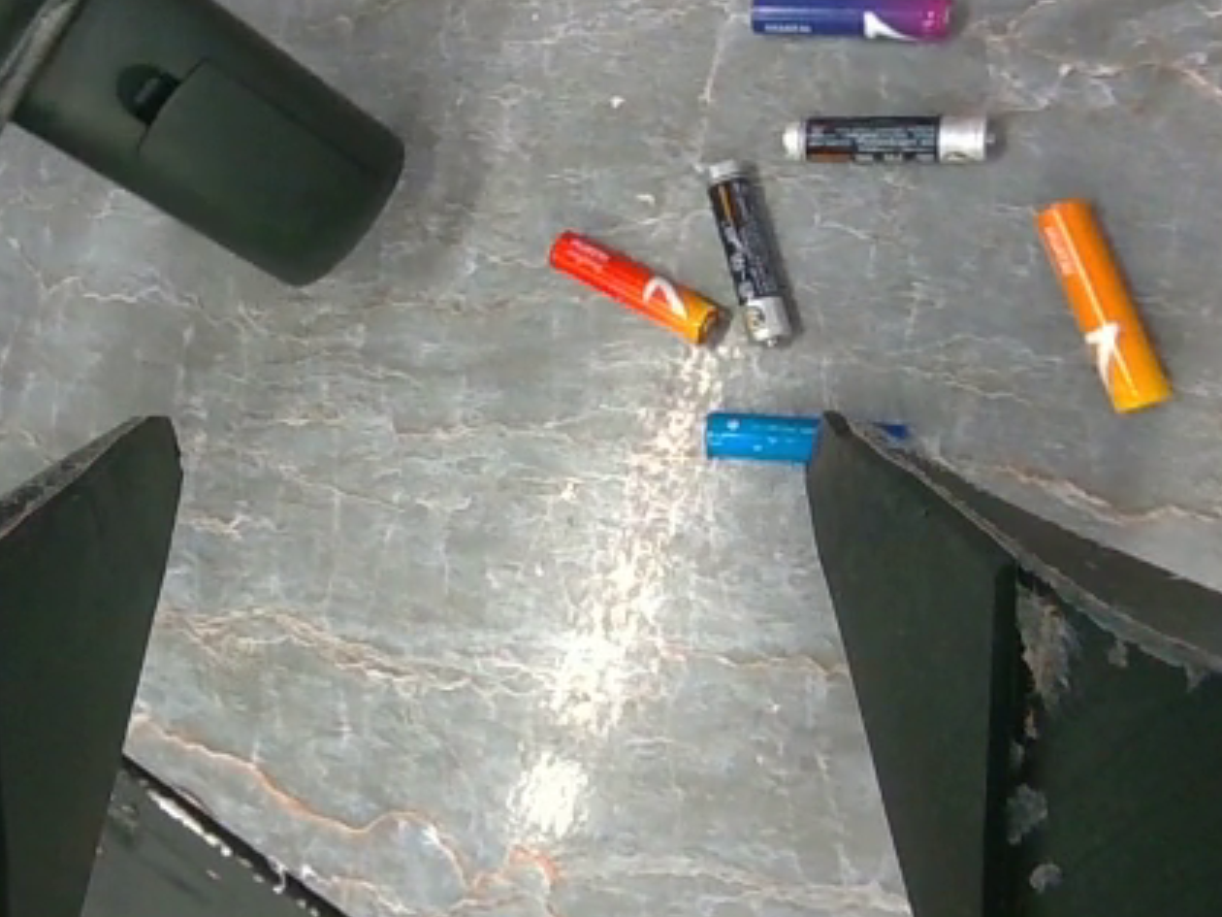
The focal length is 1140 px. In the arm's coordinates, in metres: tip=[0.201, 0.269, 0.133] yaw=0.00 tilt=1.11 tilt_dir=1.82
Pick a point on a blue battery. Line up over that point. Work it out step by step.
Blue battery: at (731, 438)
Where the gripper would land: (739, 469)
Error right in the picture ≈ 0.001 m
Error up in the picture ≈ 0.006 m
Picture right, in the arm's axes = (cos(yaw), sin(yaw)) = (cos(0.00), sin(0.00)) = (1.000, 0.000)
Picture up, in the arm's axes = (-sin(yaw), cos(yaw)) = (0.000, 1.000)
Move = error right × picture right + error up × picture up = 0.001 × (1.000, 0.000) + 0.006 × (0.000, 1.000) = (0.001, 0.006) m
Target = tip + move = (0.201, 0.269) + (0.001, 0.006) = (0.202, 0.275) m
Distance to move = √(0.001² + 0.006²) = 0.006 m
Lined up already (within 0.02 m)? 0.006 < 0.02, so yes
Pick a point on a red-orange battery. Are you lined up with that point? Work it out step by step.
Red-orange battery: at (656, 295)
Where the gripper would land: (739, 469)
Error right in the picture ≈ -0.014 m
Error up in the picture ≈ 0.040 m
Picture right, in the arm's axes = (cos(yaw), sin(yaw)) = (cos(0.00), sin(0.00)) = (1.000, 0.000)
Picture up, in the arm's axes = (-sin(yaw), cos(yaw)) = (0.000, 1.000)
Move = error right × picture right + error up × picture up = -0.014 × (1.000, 0.000) + 0.040 × (0.000, 1.000) = (-0.014, 0.040) m
Target = tip + move = (0.201, 0.269) + (-0.014, 0.040) = (0.187, 0.309) m
Distance to move = √((-0.014)² + 0.040²) = 0.042 m
Lined up (within 0.02 m)? 0.042 ≥ 0.02, so no
